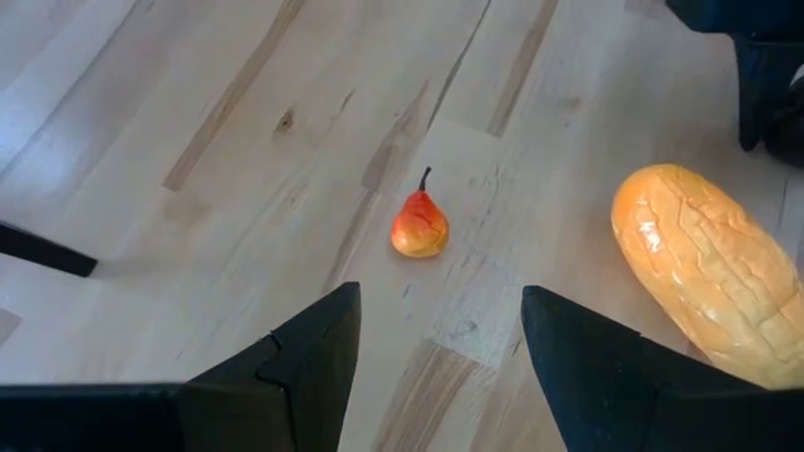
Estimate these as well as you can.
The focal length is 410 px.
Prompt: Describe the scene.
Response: A dark gripper's two fingers reach in from the bottom over a pale wooden surface with darker streaks. A small red and yellow pear lies between and beyond them, and a shiny golden-brown loaf is to the right. Other dark objects poke in at the left edge and the top right corner.

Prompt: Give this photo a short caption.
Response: Gripper over a wooden surface

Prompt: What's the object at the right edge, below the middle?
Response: A loaf of bread, possibly fake

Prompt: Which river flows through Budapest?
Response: The Danube flows through Budapest.

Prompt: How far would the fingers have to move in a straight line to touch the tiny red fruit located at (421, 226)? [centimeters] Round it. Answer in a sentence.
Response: The tiny red fruit located at (421, 226) lies roughly 10 cm from the fingertips.

